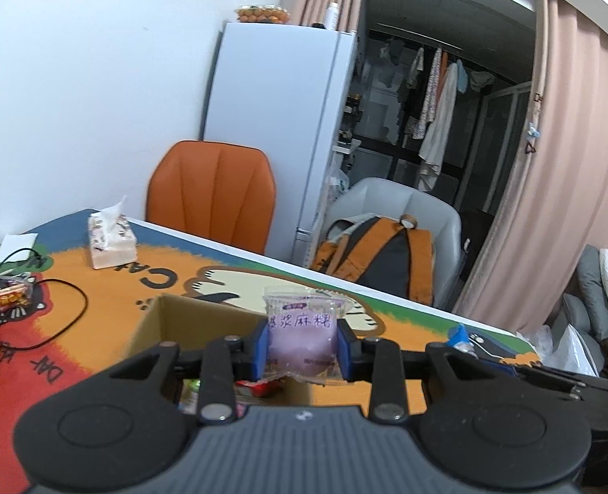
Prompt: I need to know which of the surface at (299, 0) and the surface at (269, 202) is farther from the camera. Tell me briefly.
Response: Looks like the surface at (299, 0).

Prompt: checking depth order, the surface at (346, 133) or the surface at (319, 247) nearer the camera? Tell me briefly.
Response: The surface at (319, 247).

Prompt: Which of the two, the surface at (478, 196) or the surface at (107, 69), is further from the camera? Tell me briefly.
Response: The surface at (478, 196) is more distant.

